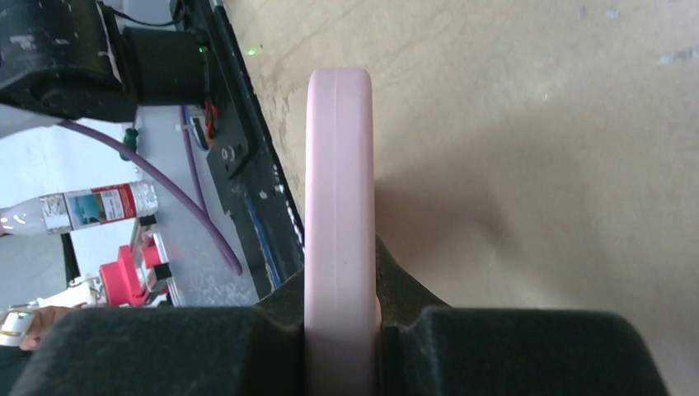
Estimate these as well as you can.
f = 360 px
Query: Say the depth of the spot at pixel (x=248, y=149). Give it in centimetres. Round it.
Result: 29
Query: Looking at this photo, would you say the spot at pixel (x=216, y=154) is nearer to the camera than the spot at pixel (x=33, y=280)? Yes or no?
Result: Yes
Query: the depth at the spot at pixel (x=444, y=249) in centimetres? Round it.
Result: 17
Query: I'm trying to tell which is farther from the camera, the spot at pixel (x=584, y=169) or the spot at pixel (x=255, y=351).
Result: spot at pixel (x=584, y=169)
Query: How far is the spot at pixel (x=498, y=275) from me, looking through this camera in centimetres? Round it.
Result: 15
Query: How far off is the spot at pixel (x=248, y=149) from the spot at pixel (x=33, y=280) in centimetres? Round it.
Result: 358
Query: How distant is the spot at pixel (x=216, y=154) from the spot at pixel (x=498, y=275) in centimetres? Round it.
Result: 30
